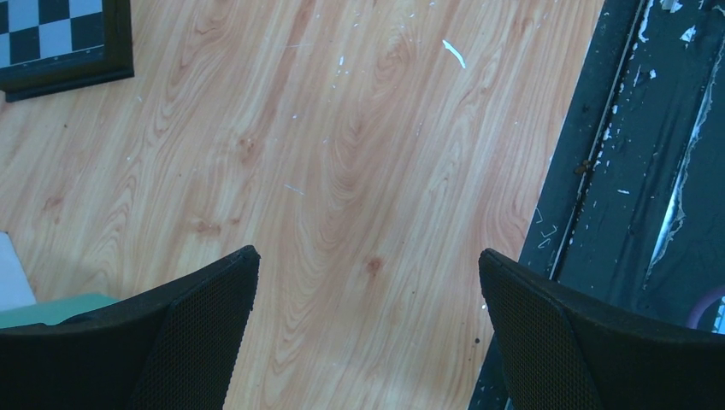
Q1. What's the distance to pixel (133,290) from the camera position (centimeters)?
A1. 36.5 cm from the camera.

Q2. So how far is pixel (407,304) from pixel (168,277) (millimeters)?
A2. 234 mm or so.

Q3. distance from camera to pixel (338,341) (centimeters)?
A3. 33.1 cm from the camera.

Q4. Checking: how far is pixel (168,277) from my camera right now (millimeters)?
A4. 361 mm from the camera.

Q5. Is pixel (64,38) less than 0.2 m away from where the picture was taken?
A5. No

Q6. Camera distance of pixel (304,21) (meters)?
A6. Approximately 0.365 m.

